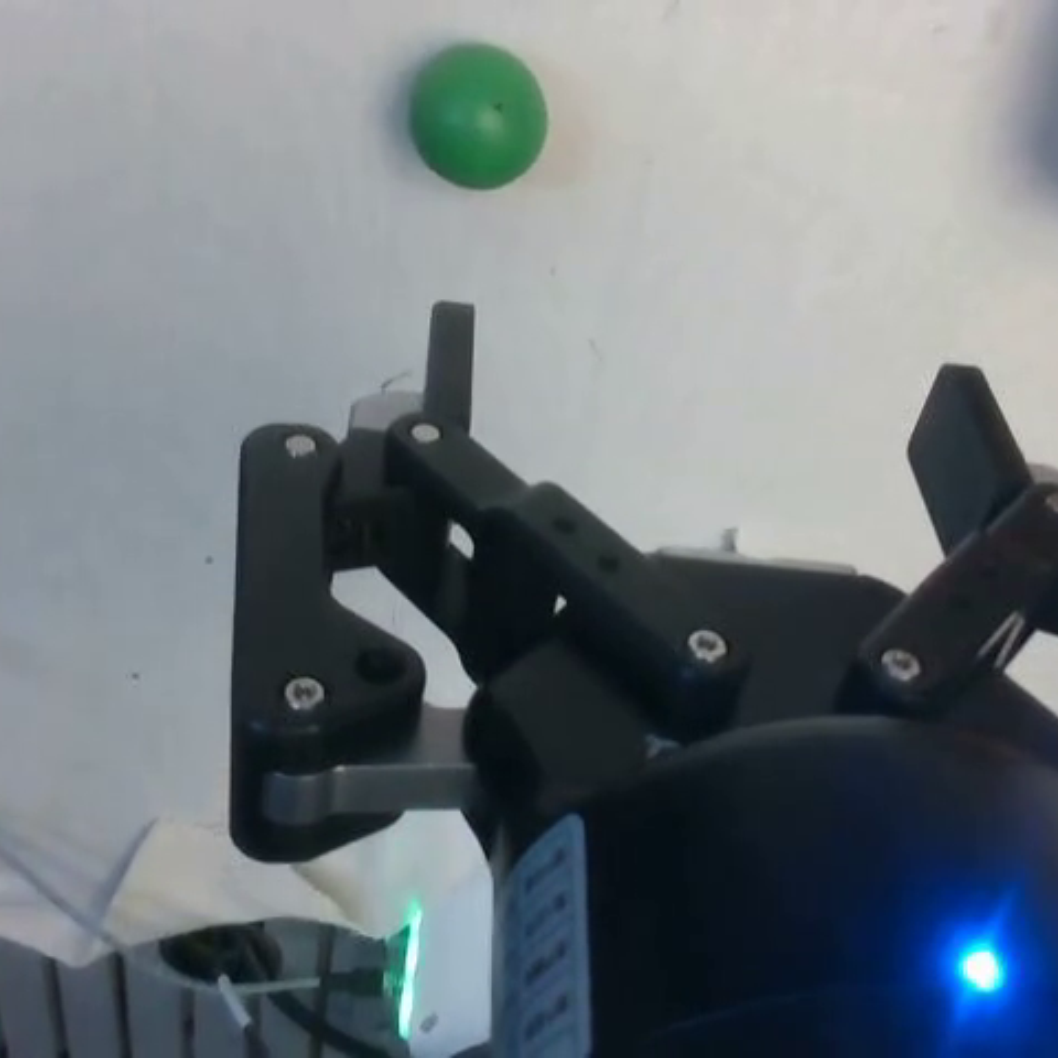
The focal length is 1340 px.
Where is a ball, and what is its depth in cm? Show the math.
Pixel: (477, 117)
Opposite edges: (408, 116), (547, 116)
Size in the image = 547 - 408 = 139 px
Actual size: about 4.3 cm
Depth = focal length * actual size / size in the image = 1340 * 4.3 / 139 = 41.5 cm
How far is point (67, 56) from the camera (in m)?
0.441
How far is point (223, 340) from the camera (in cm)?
51.0
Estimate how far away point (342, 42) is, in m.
0.434
